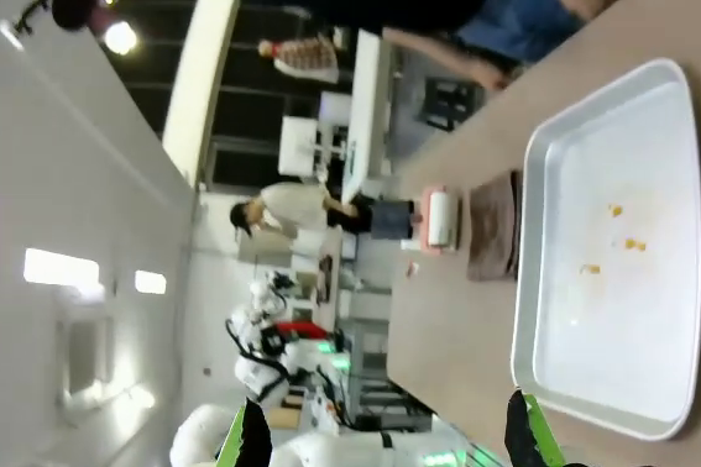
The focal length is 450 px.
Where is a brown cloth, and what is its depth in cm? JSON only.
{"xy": [496, 201], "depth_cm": 71.2}
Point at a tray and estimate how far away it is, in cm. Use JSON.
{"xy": [611, 251], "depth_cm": 44.1}
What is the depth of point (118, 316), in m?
3.516
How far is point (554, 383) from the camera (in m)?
0.515
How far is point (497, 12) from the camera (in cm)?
65.9
